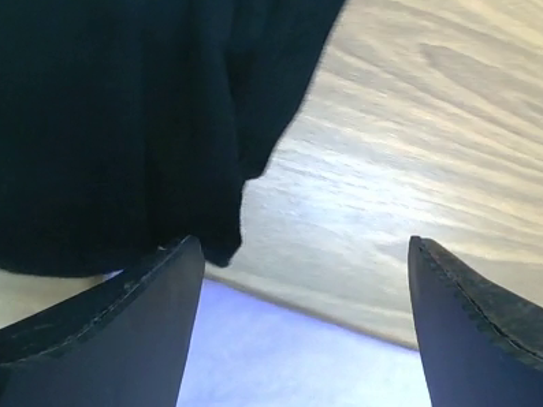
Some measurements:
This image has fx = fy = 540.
What's the distance to the spot at 118,391 from the camera position? Round it. Tell me briefly.
Answer:
Close to 4 in.
Find the depth of the spot at 285,406. Round it. Tell me briefly.
Answer:
Maybe 9 in.
The spot at 131,380 is how far from the camera? Round it. Tell me briefly.
Answer:
Approximately 4 in.
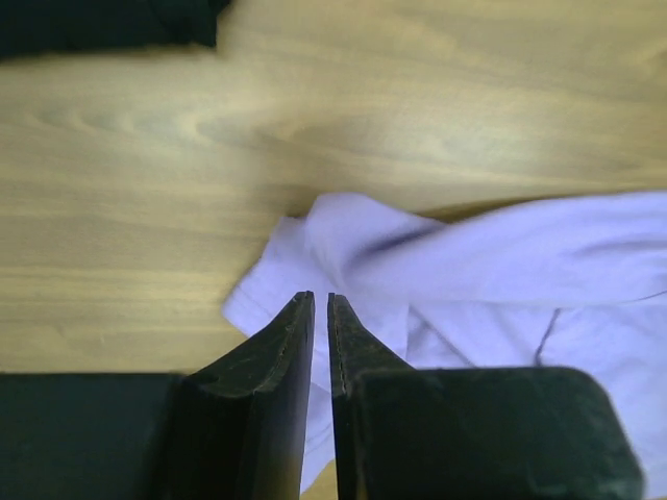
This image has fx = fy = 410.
What's the distance to the spot at 101,140 from the camera position? Round it. Tell me briefly.
Answer:
Close to 9 in.
Find the depth of the spot at 402,338. Round it. Tell me briefly.
Answer:
Maybe 11 in.
The spot at 374,76 is how far from the camera? Round it. Tell me briefly.
Answer:
Approximately 10 in.
